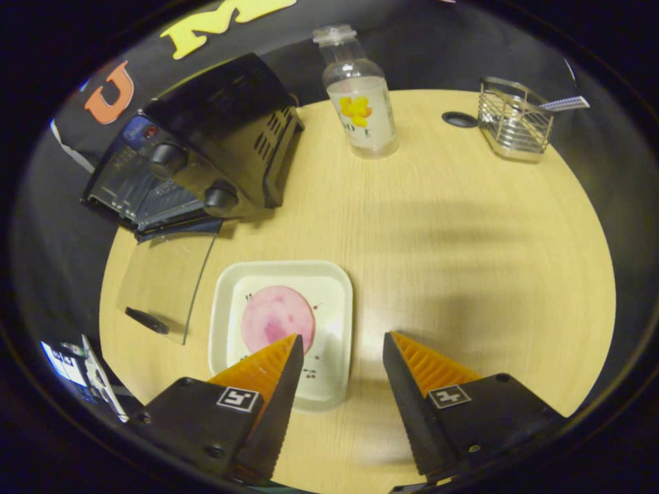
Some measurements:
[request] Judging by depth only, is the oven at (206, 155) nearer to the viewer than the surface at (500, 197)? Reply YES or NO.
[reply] YES
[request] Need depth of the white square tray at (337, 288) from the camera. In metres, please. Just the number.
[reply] 0.194
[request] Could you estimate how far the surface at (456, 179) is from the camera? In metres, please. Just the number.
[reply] 0.203
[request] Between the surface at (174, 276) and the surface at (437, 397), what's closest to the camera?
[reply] surface at (437, 397)
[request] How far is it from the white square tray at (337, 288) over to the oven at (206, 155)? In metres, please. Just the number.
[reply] 0.178
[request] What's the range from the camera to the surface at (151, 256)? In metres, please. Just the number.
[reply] 0.350
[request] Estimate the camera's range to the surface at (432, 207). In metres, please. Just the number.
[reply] 0.199
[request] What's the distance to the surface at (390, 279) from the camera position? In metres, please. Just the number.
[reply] 0.184
